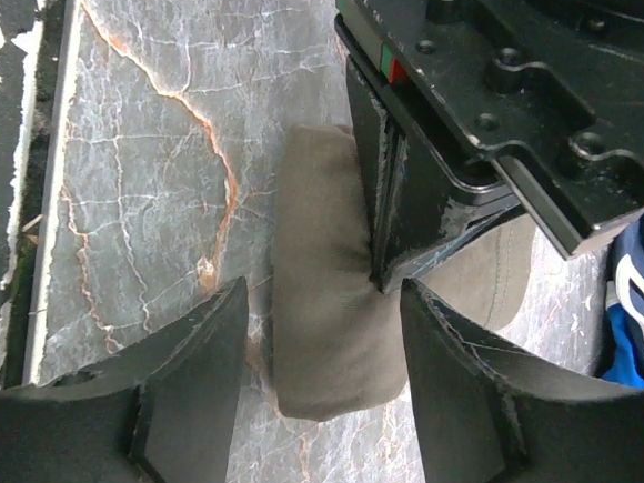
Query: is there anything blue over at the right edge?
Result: yes, there is
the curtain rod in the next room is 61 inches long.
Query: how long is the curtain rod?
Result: 61 inches
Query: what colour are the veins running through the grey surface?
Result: orange-brown and whitish
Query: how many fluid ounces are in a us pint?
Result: there are 16 us fluid ounces in a us pint.
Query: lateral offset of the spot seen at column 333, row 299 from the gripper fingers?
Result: Right: 0.3 centimetres.
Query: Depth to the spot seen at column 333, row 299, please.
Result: Around 16.0 centimetres.
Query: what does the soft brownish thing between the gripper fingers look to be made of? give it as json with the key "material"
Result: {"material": "fabric"}
